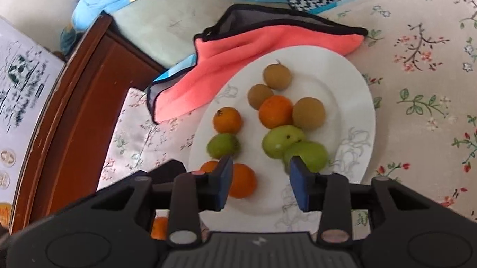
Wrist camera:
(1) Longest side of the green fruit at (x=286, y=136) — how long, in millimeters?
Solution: I'd say 33 millimetres.
